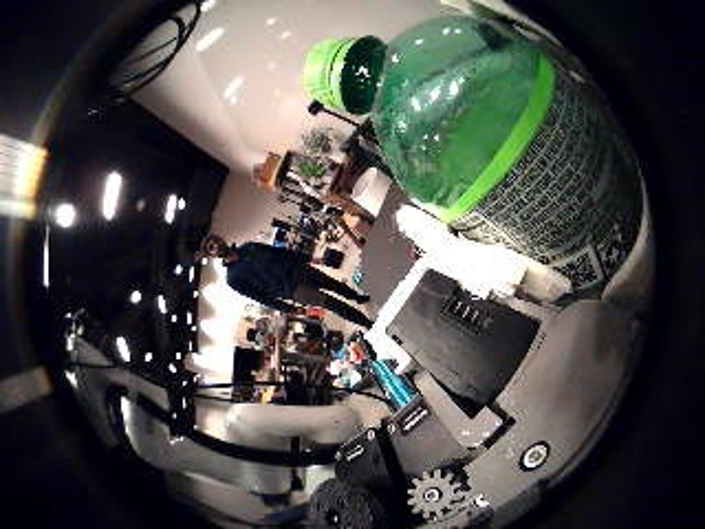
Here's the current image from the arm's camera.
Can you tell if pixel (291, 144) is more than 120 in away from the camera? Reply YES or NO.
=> NO
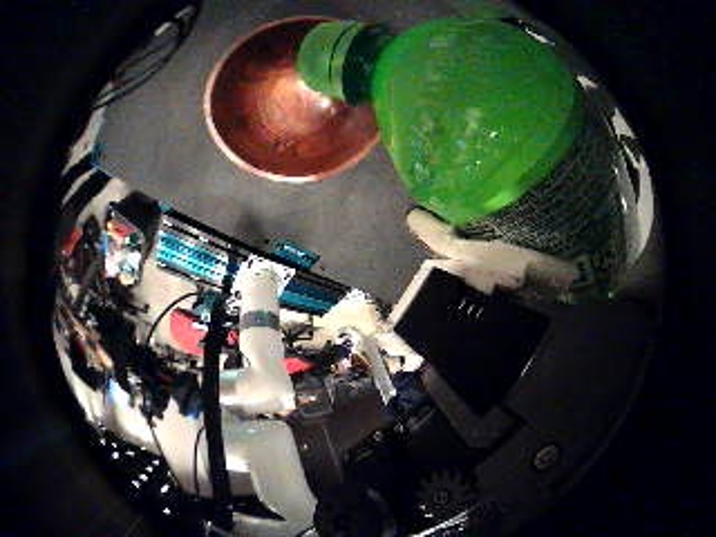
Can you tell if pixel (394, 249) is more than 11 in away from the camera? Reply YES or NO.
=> YES
